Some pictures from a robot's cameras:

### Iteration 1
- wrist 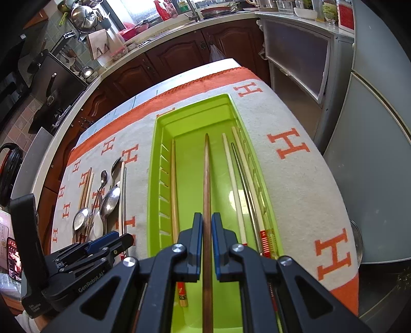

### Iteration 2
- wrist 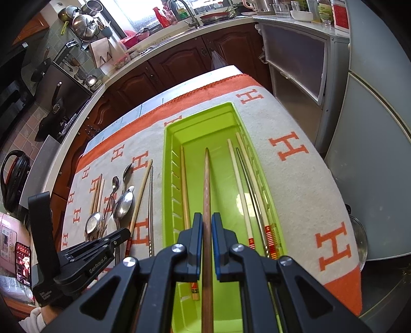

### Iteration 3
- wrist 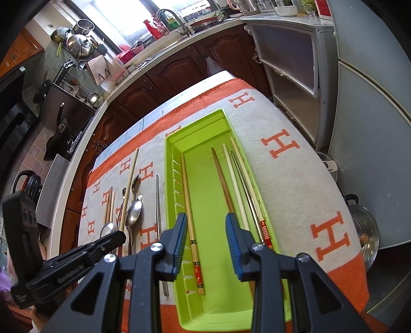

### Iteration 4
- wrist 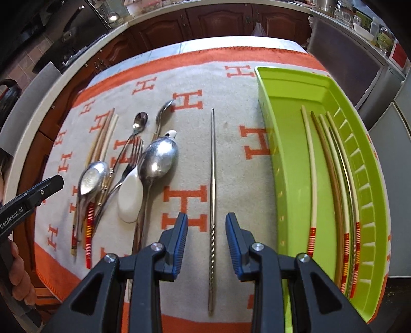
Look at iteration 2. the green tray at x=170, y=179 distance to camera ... 204 millimeters
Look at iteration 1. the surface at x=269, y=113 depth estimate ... 223 millimeters
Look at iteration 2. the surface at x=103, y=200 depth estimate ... 298 millimeters
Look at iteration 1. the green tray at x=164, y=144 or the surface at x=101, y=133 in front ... The green tray at x=164, y=144
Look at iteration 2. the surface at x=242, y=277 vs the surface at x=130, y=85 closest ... The surface at x=242, y=277
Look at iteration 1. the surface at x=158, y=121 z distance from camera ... 224 millimeters
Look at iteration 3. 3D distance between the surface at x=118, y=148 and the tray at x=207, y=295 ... 540 millimeters
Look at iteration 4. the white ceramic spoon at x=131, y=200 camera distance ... 147 millimeters
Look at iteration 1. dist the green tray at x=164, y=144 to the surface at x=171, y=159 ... 26 millimeters
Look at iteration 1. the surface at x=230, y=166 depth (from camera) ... 192 millimeters
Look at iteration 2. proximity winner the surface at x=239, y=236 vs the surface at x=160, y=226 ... The surface at x=239, y=236
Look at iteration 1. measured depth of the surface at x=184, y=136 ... 248 millimeters
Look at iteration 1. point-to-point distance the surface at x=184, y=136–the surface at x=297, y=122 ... 181 millimeters
